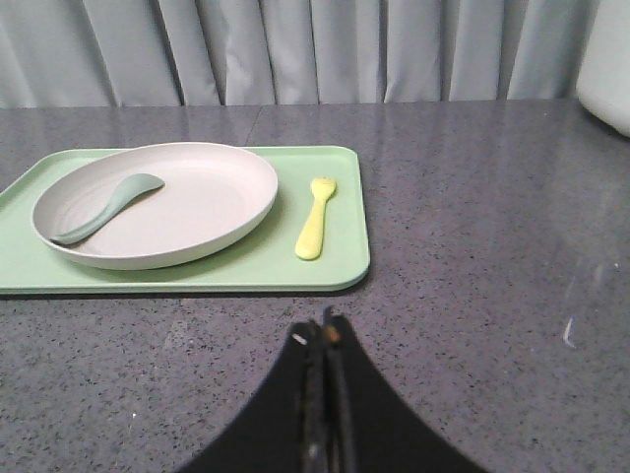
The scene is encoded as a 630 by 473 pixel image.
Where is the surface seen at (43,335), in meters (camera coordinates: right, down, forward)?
(-0.192, 0.079, 0.351)

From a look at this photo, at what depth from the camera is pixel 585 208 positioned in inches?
18.68

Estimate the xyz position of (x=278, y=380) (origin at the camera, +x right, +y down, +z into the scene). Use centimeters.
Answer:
(-0.6, 2.7, 8.5)

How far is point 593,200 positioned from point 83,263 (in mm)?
476

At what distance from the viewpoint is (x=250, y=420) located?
0.074 m

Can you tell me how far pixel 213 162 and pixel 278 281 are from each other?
0.219 m

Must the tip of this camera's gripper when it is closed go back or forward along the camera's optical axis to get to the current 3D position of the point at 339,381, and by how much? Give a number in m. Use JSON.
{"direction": "back", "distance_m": 0.032}

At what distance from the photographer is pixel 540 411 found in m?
0.285

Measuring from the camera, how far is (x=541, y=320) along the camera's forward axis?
346 millimetres

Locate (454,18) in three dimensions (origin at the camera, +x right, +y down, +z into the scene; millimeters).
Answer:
(206, -298, 706)

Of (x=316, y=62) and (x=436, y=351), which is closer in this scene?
(x=436, y=351)

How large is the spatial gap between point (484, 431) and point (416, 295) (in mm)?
118

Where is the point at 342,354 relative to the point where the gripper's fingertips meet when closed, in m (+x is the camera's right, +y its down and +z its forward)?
(0.003, -0.007, -0.023)

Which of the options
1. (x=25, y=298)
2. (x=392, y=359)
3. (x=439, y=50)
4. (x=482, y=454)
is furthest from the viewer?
(x=439, y=50)

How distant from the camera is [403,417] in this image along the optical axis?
7.4 centimetres

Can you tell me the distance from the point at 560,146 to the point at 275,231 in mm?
386

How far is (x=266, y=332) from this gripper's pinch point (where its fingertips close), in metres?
0.236

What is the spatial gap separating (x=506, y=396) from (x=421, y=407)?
5.2cm

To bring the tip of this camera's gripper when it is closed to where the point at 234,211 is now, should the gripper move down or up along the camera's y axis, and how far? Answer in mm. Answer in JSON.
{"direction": "up", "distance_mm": 46}

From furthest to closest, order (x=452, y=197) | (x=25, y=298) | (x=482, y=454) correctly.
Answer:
(x=452, y=197) → (x=25, y=298) → (x=482, y=454)

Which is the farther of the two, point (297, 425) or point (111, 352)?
point (111, 352)

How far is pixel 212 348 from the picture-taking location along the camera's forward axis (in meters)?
0.334

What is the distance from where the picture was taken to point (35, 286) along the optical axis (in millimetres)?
378

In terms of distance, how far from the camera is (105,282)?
39.7 centimetres

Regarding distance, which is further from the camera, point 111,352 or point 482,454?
point 111,352

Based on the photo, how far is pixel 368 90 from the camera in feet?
2.532
